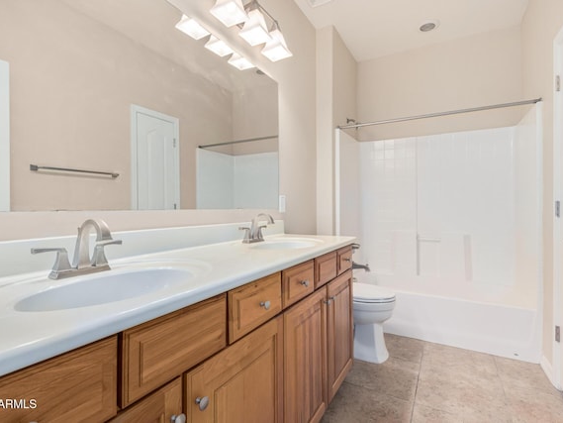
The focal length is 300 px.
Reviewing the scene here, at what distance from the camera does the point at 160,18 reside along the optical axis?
1305 millimetres

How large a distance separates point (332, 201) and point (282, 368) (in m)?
1.71

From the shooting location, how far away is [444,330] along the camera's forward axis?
2265 millimetres

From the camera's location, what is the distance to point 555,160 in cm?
171

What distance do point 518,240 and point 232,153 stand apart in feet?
8.12

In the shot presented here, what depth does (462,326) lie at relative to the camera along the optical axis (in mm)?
2202

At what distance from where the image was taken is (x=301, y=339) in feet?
3.81

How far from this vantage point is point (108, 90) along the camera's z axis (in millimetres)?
1099

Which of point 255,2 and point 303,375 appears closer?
point 303,375

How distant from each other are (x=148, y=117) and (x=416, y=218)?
260 cm

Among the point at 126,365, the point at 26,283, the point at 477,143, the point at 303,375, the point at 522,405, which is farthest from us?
the point at 477,143

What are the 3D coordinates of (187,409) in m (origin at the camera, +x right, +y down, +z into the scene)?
(-0.21, 0.44, 0.67)

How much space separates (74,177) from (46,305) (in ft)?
1.49

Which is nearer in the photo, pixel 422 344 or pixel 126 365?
pixel 126 365

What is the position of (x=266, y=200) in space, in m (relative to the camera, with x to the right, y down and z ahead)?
(-0.10, -0.07, 1.99)

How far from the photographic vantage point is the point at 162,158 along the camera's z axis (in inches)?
51.4

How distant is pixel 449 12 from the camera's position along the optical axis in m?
2.45

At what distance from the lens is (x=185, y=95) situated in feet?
4.72

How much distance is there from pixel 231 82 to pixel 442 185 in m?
2.21

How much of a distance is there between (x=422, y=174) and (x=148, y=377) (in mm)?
2965

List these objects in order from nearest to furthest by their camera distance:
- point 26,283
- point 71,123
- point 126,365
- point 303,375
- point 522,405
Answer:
point 126,365 < point 26,283 < point 71,123 < point 303,375 < point 522,405

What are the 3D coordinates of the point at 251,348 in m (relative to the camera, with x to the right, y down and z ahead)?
(-0.09, 0.40, 0.89)

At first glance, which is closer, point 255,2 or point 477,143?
point 255,2
